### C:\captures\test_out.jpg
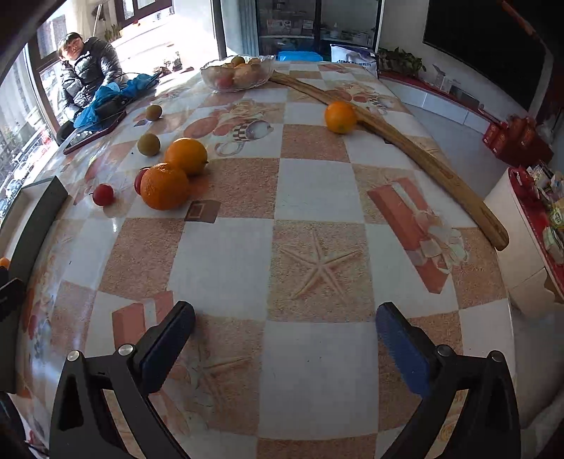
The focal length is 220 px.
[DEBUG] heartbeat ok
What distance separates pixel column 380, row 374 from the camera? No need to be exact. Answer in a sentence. The estimated depth of pixel column 380, row 374 from the camera is 4 inches.
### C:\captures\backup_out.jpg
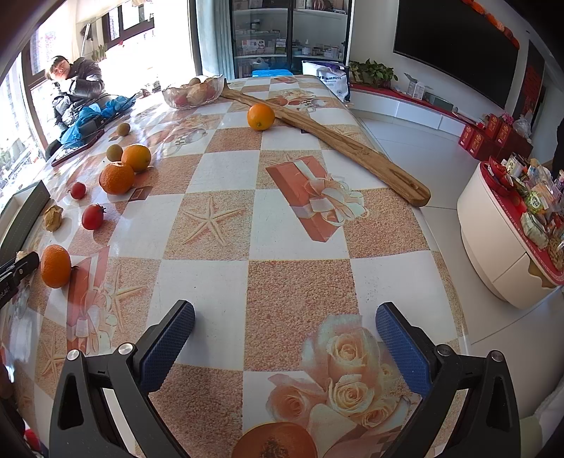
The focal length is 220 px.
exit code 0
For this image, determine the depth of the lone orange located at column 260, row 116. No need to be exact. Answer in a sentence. Seen from the camera, the lone orange located at column 260, row 116 lies at a depth of 9 inches.
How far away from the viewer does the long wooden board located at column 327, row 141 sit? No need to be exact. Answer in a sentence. The camera sees the long wooden board located at column 327, row 141 at a depth of 8 inches.
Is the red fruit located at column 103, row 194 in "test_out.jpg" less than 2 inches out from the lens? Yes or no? No.
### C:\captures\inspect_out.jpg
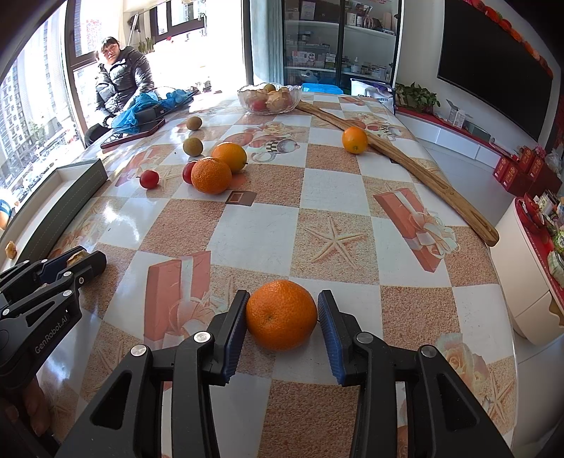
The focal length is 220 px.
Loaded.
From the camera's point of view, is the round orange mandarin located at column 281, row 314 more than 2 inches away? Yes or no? Yes.
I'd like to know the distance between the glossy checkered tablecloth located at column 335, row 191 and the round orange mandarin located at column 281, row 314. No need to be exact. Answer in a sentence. The glossy checkered tablecloth located at column 335, row 191 and the round orange mandarin located at column 281, row 314 sit about 6 inches from each other.
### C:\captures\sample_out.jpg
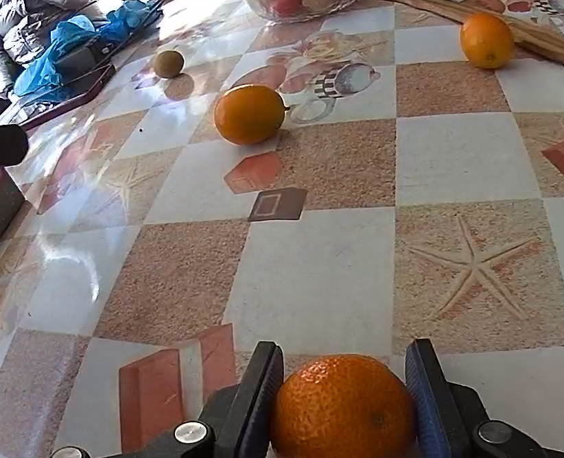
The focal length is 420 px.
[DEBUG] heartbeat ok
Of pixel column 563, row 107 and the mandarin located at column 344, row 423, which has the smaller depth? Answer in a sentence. Comparing pixel column 563, row 107 and the mandarin located at column 344, row 423, the smaller distance from the camera belongs to the mandarin located at column 344, row 423.
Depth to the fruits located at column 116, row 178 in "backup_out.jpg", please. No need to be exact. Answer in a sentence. The depth of the fruits located at column 116, row 178 in "backup_out.jpg" is 6 inches.
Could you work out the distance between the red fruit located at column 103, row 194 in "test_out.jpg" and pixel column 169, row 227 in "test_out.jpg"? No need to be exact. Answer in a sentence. The actual distance between the red fruit located at column 103, row 194 in "test_out.jpg" and pixel column 169, row 227 in "test_out.jpg" is close to 4 inches.
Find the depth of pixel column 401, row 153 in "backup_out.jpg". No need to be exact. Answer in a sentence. The distance from the camera to pixel column 401, row 153 in "backup_out.jpg" comes out to 52 inches.
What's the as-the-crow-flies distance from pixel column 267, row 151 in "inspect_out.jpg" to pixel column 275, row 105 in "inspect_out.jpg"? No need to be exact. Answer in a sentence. distance from pixel column 267, row 151 in "inspect_out.jpg" to pixel column 275, row 105 in "inspect_out.jpg" is roughly 6 inches
